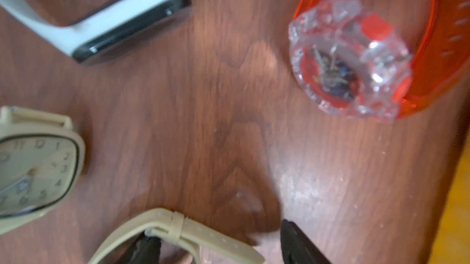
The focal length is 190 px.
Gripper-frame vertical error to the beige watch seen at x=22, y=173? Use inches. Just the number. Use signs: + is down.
-1.7

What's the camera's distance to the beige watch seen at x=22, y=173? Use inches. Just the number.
2.5

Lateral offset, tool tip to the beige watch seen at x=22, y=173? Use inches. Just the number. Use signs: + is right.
-2.8

